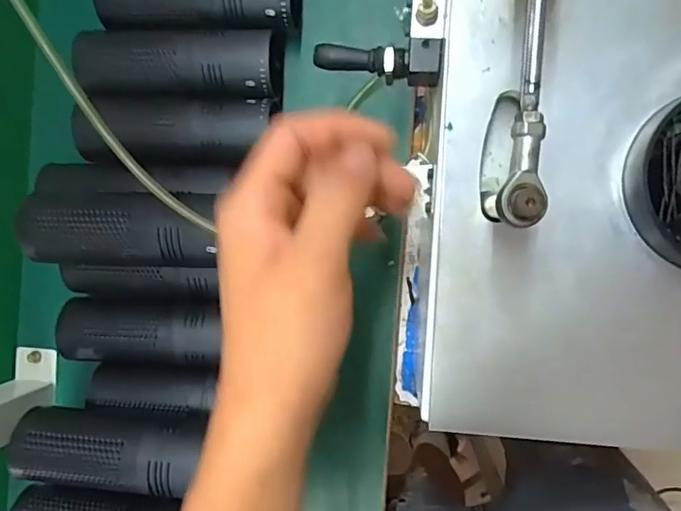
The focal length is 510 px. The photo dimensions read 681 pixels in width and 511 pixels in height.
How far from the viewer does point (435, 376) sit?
296mm

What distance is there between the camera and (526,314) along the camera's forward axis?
288mm

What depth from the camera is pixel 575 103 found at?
0.289 meters

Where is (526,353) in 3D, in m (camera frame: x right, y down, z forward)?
(0.105, 0.055, 0.286)

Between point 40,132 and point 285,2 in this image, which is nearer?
point 285,2

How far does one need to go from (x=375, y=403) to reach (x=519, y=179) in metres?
0.269

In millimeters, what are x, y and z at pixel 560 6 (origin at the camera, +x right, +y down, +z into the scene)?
(125, -141, 287)

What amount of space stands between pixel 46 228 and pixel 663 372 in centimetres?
39.8

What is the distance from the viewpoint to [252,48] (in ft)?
1.310

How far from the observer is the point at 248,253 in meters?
0.187

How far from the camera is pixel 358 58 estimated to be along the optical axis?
0.352 meters

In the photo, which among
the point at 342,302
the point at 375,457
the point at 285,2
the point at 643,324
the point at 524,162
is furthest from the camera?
the point at 375,457

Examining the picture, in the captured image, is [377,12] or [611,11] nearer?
[611,11]

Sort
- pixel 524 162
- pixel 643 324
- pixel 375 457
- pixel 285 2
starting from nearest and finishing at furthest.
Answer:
pixel 524 162 → pixel 643 324 → pixel 285 2 → pixel 375 457

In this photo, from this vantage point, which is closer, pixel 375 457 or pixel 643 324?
pixel 643 324

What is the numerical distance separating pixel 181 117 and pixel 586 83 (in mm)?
290

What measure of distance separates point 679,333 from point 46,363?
501 millimetres

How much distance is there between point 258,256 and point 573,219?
0.192 meters

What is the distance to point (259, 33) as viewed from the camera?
40.1 cm

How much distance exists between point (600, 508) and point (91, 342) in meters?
0.466

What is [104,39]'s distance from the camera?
0.422 m

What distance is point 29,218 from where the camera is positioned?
14.18 inches

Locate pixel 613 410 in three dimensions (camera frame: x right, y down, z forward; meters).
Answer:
(0.150, 0.085, 0.279)
